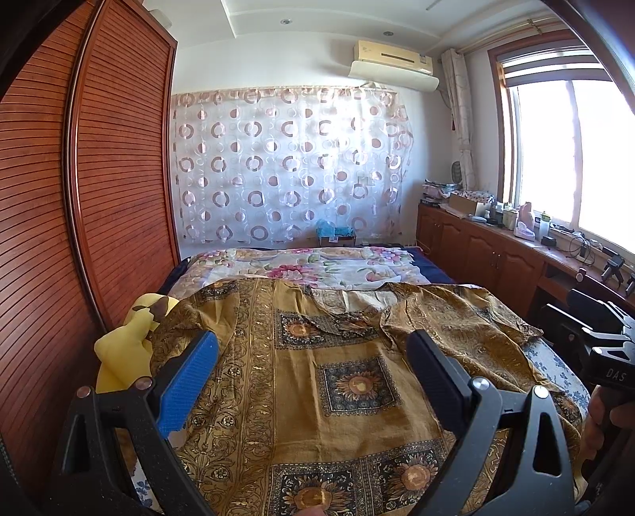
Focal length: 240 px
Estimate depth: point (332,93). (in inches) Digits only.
67.5
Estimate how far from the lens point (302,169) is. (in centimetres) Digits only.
196.1
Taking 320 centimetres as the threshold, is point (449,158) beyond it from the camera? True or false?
false
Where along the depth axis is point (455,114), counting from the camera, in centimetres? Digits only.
161.7
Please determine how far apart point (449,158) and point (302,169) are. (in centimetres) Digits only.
150.7
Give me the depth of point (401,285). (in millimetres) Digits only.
528
